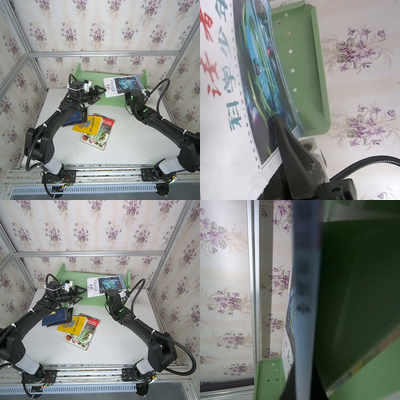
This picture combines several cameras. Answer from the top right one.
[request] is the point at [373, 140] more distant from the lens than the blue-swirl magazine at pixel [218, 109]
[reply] Yes.
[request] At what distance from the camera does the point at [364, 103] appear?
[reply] Estimated at 73.5 centimeters.
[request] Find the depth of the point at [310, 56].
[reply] I'd say 37.0 centimeters.
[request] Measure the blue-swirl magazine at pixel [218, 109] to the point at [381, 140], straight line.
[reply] Around 68.2 centimeters.
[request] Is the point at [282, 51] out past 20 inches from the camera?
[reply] No.
